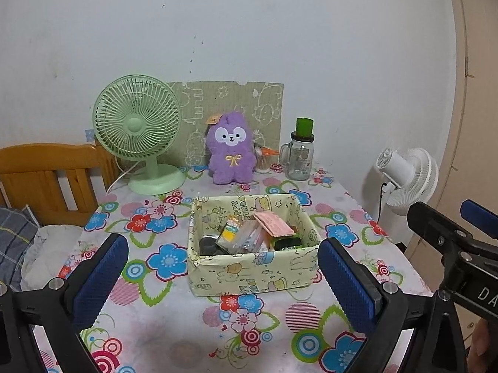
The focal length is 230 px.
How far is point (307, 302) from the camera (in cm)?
30.1
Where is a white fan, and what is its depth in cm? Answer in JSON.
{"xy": [412, 173], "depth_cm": 65.3}
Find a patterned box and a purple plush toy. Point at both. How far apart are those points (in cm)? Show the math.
Patterned box: at (220, 275), depth: about 29.0 cm
Purple plush toy: at (232, 161), depth: about 64.4 cm
Gap across the image: about 17.2 cm
Depth gap = 64.4 - 29.0 = 35.4 cm
Total distance = sqrt(gap across the image^2 + depth gap^2) = sqrt(17.2^2 + 35.4^2) = 39.4 cm
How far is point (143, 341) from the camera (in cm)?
24.2
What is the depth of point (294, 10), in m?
0.587
